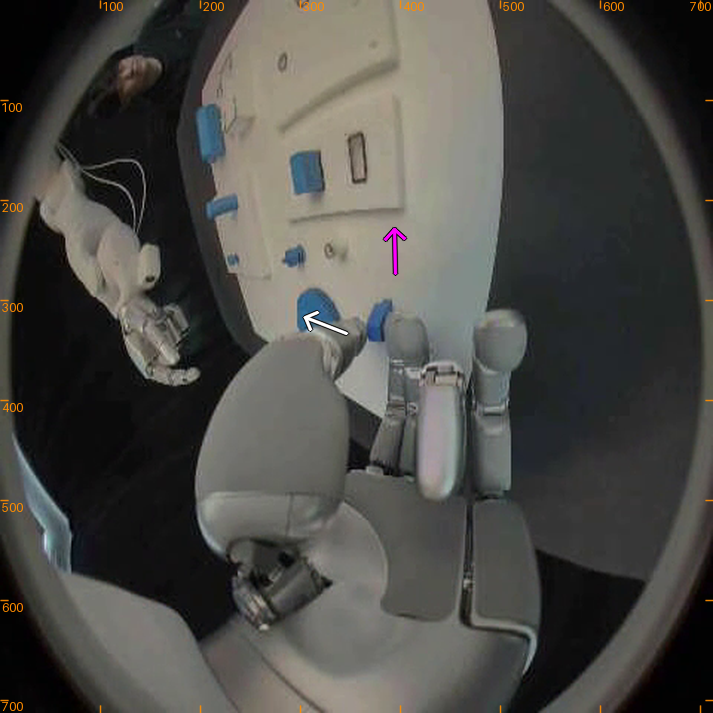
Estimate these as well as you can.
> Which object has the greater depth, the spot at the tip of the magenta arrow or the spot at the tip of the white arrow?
spot at the tip of the white arrow
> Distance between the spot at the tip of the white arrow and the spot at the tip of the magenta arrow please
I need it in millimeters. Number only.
114
